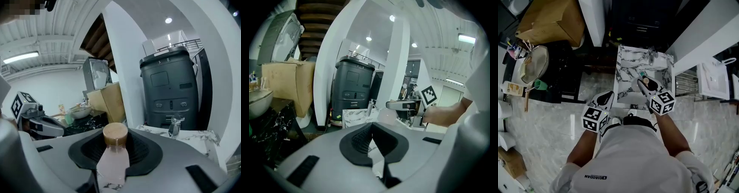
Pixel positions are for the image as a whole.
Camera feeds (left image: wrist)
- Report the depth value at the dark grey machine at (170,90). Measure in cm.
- 50cm
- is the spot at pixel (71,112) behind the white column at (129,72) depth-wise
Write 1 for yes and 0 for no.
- 0
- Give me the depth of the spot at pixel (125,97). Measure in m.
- 0.76m
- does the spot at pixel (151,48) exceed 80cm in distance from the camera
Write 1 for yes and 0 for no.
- 1
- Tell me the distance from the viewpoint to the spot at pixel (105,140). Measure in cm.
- 8cm
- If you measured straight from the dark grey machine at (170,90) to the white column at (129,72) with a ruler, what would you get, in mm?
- 506mm
